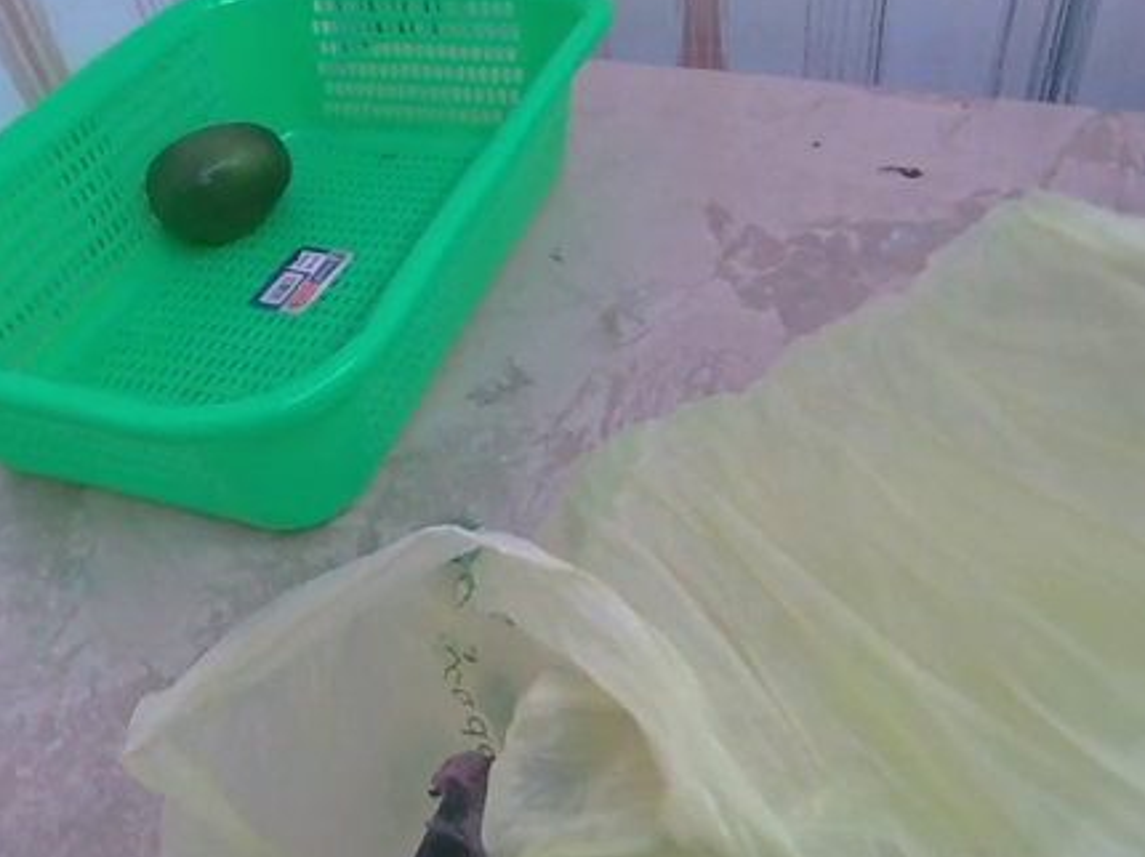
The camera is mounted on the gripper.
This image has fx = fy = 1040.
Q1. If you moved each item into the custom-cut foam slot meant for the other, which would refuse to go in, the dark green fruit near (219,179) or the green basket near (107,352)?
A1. the green basket

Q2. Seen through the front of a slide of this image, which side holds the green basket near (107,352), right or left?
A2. left

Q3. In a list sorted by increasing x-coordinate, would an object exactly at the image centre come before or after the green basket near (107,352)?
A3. after

